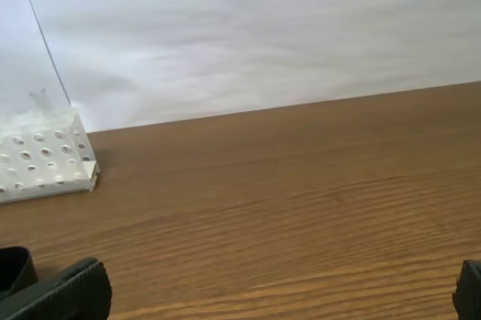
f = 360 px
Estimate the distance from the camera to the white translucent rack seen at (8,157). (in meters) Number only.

0.409

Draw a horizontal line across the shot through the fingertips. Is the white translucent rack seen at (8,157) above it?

yes

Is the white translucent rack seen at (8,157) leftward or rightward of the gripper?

left

